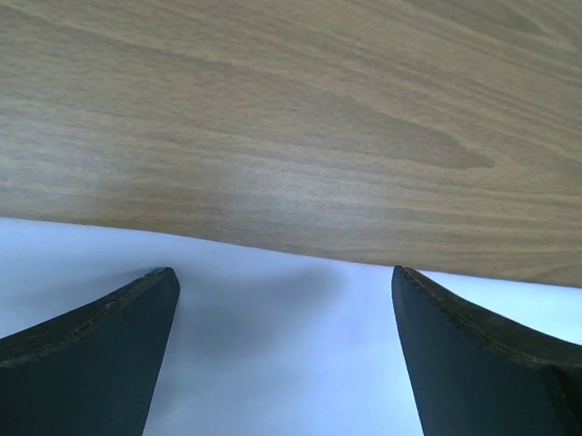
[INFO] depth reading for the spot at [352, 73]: 7.2 inches
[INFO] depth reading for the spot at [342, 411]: 7.0 inches
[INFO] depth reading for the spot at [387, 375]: 7.4 inches
